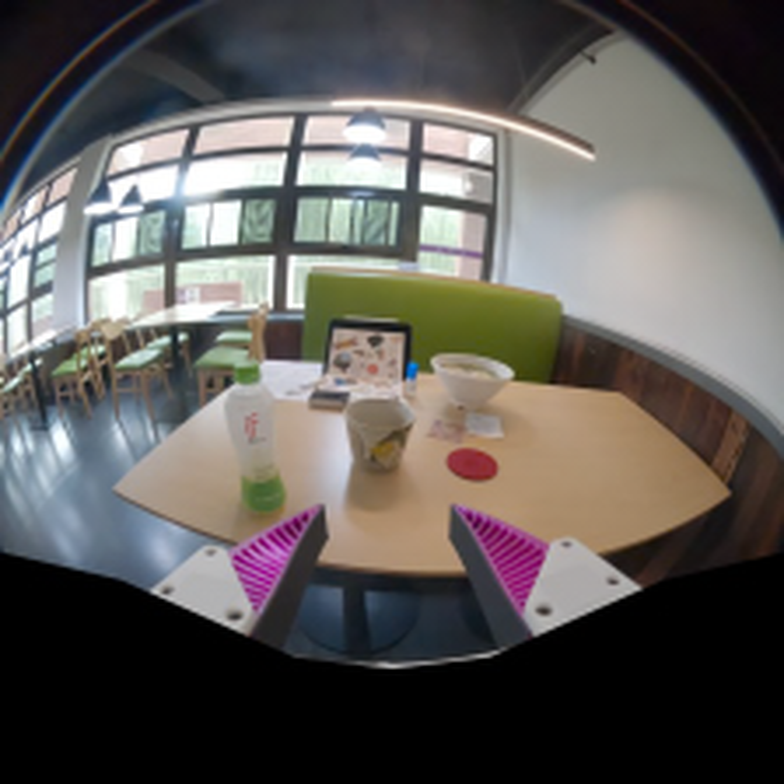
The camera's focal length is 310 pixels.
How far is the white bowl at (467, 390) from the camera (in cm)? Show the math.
Physical size ≈ 15.2 cm
Edges: (442, 381), (509, 381)
Apparent size = 509 − 442 = 67 px
Depth = focal length × physical size / apparent size = 310 × 15.2 / 67 = 70.3 cm
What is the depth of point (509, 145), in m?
2.367
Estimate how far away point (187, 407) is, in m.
2.198
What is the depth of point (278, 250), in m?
2.882
